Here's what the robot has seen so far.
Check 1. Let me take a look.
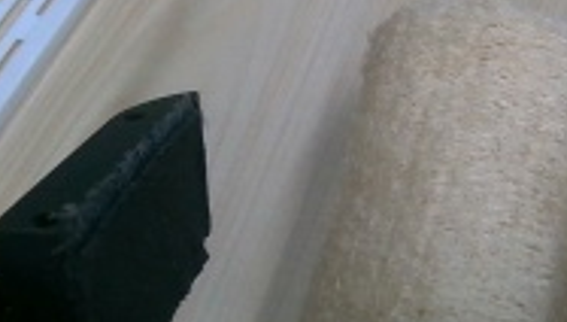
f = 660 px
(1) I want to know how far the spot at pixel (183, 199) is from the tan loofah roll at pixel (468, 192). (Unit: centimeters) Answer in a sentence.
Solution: Measured point to point, the spot at pixel (183, 199) and the tan loofah roll at pixel (468, 192) are 5.5 cm apart.
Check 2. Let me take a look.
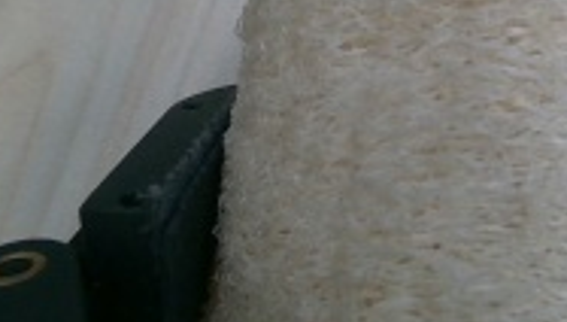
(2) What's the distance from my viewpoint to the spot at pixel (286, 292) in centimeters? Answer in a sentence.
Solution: The spot at pixel (286, 292) sits 6.8 cm from the camera.
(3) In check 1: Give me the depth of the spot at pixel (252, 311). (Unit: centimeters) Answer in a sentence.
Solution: The camera is separated from the spot at pixel (252, 311) by 17.8 cm.
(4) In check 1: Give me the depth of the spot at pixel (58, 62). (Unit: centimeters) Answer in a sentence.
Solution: The spot at pixel (58, 62) has a depth from the camera of 21.8 cm.
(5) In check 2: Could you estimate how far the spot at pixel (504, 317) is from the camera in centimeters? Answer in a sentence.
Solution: The depth of the spot at pixel (504, 317) is 5.8 cm.
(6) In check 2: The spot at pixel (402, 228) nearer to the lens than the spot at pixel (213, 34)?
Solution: Yep
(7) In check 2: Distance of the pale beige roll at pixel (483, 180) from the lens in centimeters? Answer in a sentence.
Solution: From the look of it, the pale beige roll at pixel (483, 180) is 6.1 cm from the camera.
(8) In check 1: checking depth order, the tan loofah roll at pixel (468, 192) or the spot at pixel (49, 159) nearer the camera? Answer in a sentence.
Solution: Of the tan loofah roll at pixel (468, 192) and the spot at pixel (49, 159), the lower depth value goes to the tan loofah roll at pixel (468, 192).
